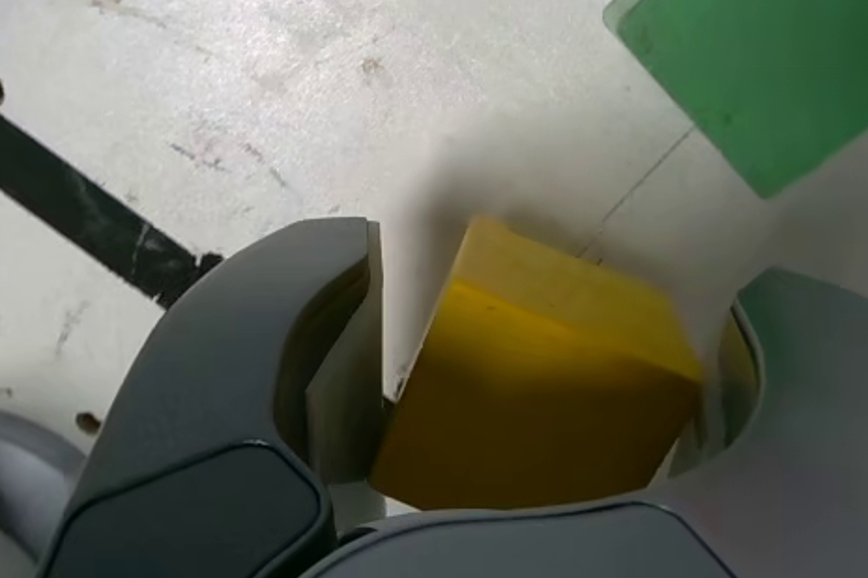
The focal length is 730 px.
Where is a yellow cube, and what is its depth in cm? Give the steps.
Location: (552, 391)
Endpoints: (421, 350), (666, 449)
Apparent span = √((666 − 421)² + (449 − 350)²) = 264 px
True span ≈ 3.6 cm
Distance = focal length × true span / apparent span = 730 × 3.6 / 264 = 10.0 cm
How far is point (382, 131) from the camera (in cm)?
17.0
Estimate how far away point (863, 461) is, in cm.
6.7
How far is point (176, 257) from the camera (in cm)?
19.7
